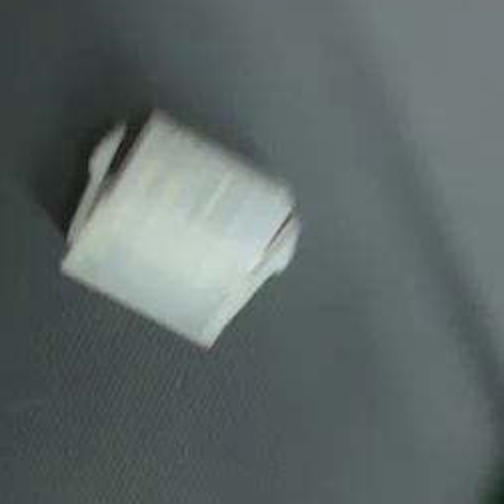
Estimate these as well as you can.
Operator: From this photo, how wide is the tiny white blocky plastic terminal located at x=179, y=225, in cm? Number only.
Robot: 3.0
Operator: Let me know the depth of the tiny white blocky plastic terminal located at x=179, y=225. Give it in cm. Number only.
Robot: 16.4
